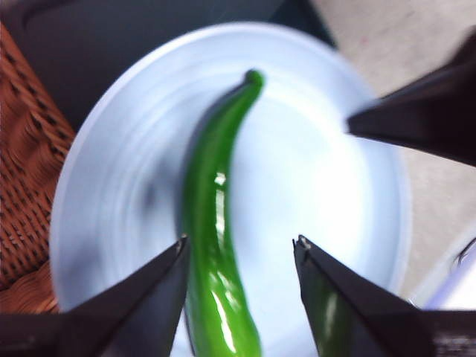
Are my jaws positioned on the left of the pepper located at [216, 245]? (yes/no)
No
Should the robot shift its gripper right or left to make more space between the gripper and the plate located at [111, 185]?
right
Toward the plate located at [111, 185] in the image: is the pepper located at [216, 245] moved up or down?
up
